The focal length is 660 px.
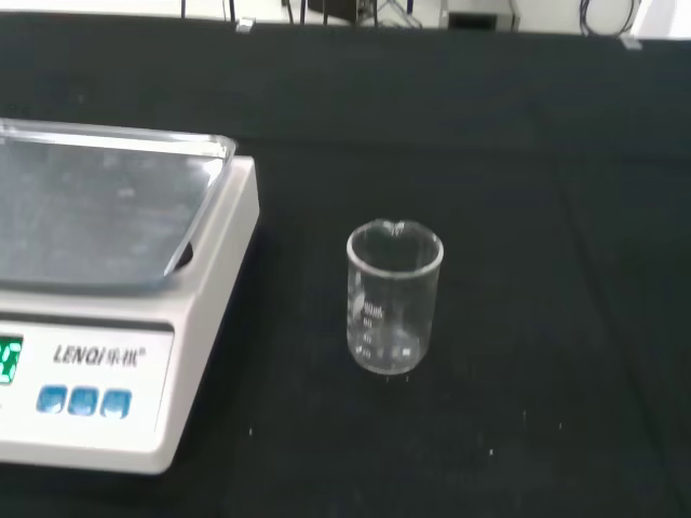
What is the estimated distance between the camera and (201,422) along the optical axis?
1.163ft

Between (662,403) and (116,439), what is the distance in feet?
0.959

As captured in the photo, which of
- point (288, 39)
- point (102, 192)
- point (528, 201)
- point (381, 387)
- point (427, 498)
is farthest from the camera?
point (288, 39)

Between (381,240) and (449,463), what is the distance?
0.128 m

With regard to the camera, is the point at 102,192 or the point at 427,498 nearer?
the point at 427,498

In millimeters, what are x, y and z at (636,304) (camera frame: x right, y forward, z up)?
(190, 440, -30)

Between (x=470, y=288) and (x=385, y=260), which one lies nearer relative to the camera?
(x=385, y=260)

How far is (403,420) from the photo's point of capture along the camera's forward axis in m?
0.359

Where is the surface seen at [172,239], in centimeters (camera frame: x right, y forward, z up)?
(-9.9, 37.0, 1.2)

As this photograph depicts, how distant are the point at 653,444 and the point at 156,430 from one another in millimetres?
256

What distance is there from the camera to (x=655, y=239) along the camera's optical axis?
0.501 m

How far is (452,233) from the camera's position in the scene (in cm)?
50.0

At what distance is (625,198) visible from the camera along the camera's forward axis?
21.54 inches

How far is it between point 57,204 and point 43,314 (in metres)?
0.082

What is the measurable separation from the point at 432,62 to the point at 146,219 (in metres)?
0.493

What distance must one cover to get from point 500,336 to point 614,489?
113 millimetres

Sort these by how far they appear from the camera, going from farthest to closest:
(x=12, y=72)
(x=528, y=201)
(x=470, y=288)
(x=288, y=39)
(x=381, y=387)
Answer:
(x=288, y=39)
(x=12, y=72)
(x=528, y=201)
(x=470, y=288)
(x=381, y=387)

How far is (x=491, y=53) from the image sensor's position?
0.803 meters

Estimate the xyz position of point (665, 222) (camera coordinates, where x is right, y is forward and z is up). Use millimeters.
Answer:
(247, 520, 29)

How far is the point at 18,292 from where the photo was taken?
346mm

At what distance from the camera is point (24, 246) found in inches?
14.23

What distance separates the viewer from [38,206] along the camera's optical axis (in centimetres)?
39.2

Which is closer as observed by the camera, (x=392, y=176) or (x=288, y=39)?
(x=392, y=176)
